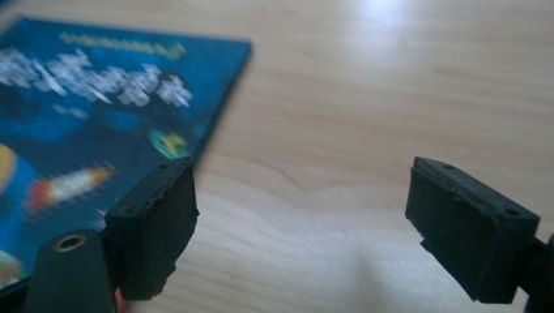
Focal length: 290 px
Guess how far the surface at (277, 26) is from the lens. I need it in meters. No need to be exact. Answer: Estimated at 0.23 meters.
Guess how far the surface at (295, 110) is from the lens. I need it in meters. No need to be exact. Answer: Estimated at 0.18 meters.
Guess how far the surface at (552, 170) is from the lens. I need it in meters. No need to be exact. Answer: Estimated at 0.15 meters.
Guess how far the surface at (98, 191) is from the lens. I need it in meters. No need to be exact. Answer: Estimated at 0.15 meters.
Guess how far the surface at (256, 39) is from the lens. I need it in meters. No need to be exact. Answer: Estimated at 0.22 meters.
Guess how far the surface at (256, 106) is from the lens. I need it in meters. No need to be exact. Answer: Estimated at 0.18 meters.
